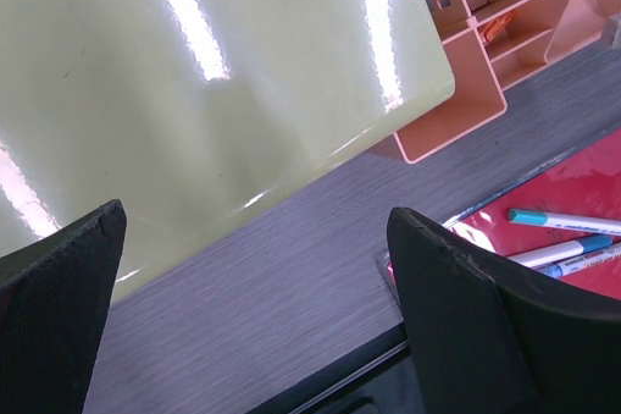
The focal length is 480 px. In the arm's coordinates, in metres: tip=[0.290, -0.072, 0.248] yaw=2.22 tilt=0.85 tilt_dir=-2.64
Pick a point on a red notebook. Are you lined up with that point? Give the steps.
Red notebook: at (610, 180)
Where the gripper would land, going straight down: (241, 190)
Error right in the image ≈ 0.367 m
Error up in the image ≈ -0.018 m, ignoring height (the point only appears above the landing spot because of the viewpoint)
Image right, in the arm's axes = (cos(yaw), sin(yaw)) = (cos(2.22), sin(2.22)) = (-0.605, 0.797)
Image up, in the arm's axes = (-sin(yaw), cos(yaw)) = (-0.797, -0.605)
Move = error right × image right + error up × image up = 0.367 × (-0.605, 0.797) + (-0.018) × (-0.797, -0.605) = (-0.208, 0.303) m
New position = tip + move = (0.290, -0.072) + (-0.208, 0.303) = (0.082, 0.231) m
Distance to move = √((-0.208)² + 0.303²) = 0.368 m
Lined up (within 0.02 m)? 0.368 ≥ 0.02, so no
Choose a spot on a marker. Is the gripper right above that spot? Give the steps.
Marker: at (521, 216)
Where the gripper would land, going straight down: (241, 190)
Error right in the image ≈ 0.266 m
Error up in the image ≈ -0.049 m
Image right, in the arm's axes = (cos(yaw), sin(yaw)) = (cos(2.22), sin(2.22)) = (-0.605, 0.797)
Image up, in the arm's axes = (-sin(yaw), cos(yaw)) = (-0.797, -0.605)
Move = error right × image right + error up × image up = 0.266 × (-0.605, 0.797) + (-0.049) × (-0.797, -0.605) = (-0.122, 0.242) m
New position = tip + move = (0.290, -0.072) + (-0.122, 0.242) = (0.168, 0.170) m
Distance to move = √((-0.122)² + 0.242²) = 0.271 m
Lined up (within 0.02 m)? 0.271 ≥ 0.02, so no
